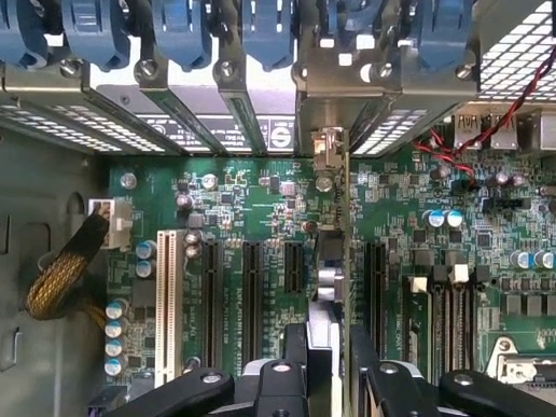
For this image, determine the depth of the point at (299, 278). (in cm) 21 cm
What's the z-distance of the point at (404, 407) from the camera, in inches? 3 in
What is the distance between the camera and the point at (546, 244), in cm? 21 cm
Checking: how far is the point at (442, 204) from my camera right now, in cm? 22 cm
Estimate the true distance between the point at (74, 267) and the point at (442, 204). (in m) 0.17 m
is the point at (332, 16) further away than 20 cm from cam no
